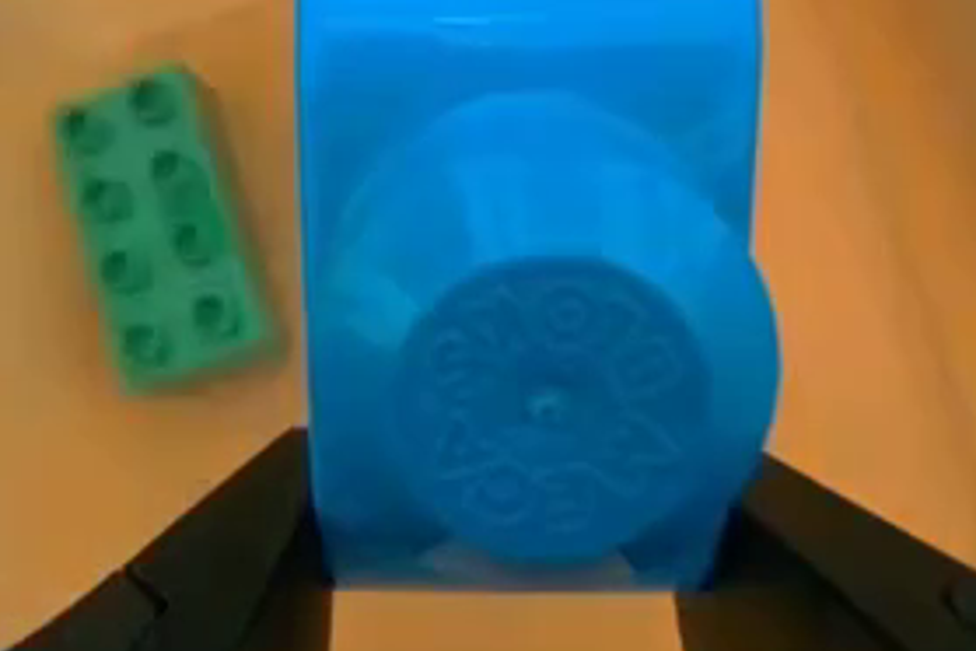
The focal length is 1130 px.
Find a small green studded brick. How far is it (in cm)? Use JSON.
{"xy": [162, 225], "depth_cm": 23.1}
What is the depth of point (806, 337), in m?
0.222
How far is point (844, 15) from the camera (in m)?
0.229
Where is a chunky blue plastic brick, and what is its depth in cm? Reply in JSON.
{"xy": [526, 197], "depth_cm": 7.1}
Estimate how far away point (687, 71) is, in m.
0.078
